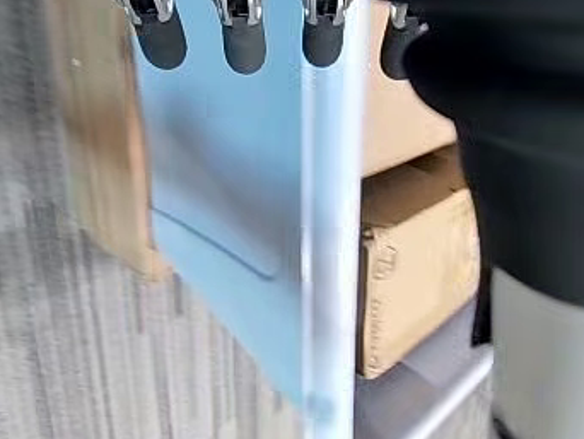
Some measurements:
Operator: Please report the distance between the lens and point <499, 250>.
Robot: About 7.3 centimetres
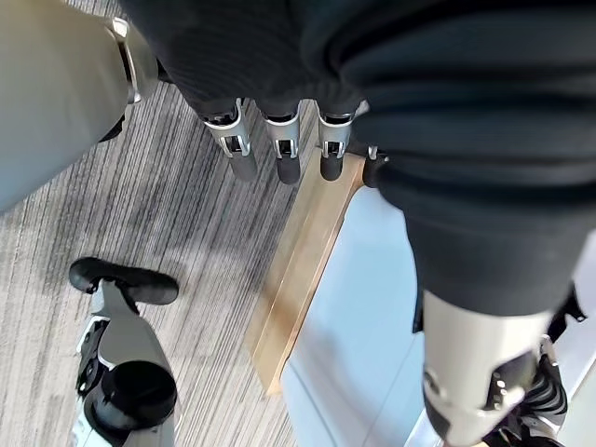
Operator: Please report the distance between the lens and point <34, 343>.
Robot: About 51.7 centimetres
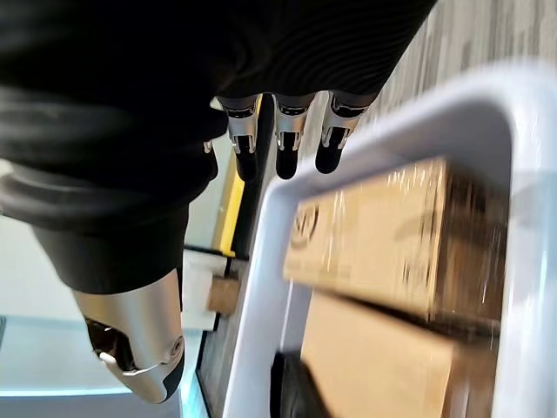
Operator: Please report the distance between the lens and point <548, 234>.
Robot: About 12.9 centimetres
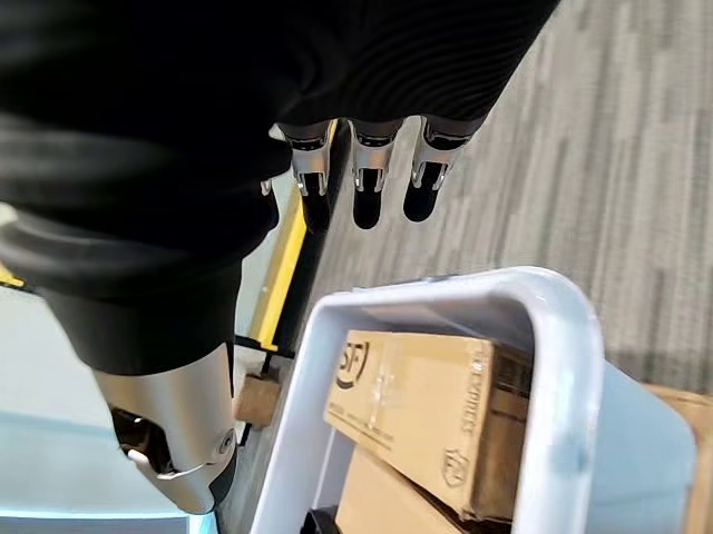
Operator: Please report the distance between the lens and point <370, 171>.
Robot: About 16.0 centimetres
